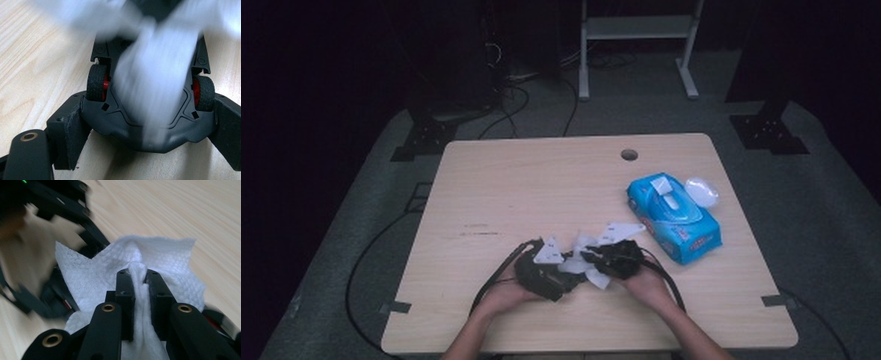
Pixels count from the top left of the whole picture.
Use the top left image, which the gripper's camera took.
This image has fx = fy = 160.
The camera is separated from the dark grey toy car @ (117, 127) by 3 inches.
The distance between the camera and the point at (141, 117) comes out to 3 inches.
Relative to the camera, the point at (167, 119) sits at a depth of 3 inches.
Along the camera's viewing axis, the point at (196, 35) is 3 inches out.
